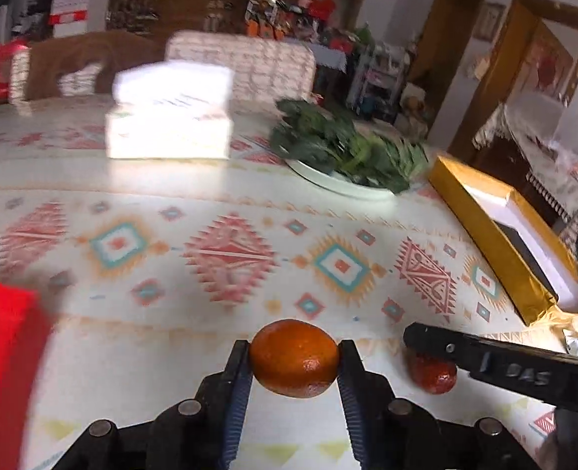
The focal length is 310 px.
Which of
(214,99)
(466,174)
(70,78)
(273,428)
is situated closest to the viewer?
(273,428)

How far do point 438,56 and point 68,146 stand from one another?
379.7 centimetres

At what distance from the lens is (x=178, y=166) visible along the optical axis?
322mm

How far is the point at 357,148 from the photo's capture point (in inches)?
13.59

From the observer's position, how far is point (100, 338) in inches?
6.08

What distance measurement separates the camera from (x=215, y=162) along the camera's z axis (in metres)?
0.344

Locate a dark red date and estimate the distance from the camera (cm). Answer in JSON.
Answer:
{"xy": [433, 377], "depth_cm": 16.6}

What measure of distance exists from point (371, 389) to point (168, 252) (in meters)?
0.188

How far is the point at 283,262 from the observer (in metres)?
0.242

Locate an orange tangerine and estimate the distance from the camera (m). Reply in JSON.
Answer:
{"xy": [296, 372], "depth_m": 0.096}

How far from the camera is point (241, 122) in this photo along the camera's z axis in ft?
1.523

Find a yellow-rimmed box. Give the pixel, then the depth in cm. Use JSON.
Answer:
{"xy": [495, 242], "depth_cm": 31.6}

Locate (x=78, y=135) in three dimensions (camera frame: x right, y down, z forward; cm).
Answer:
(-30.0, -15.2, 34.6)

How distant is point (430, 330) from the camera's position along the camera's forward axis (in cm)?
17.0

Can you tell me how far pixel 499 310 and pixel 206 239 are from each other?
11.88 inches

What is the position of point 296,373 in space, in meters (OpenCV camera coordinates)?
(0.002, 0.047, 0.096)

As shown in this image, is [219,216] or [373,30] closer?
[219,216]

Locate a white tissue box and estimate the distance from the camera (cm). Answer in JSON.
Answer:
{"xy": [170, 123], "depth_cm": 29.9}

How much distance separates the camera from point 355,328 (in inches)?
8.18

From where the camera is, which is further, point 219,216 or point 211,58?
point 211,58

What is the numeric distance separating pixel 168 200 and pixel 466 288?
31.0 centimetres
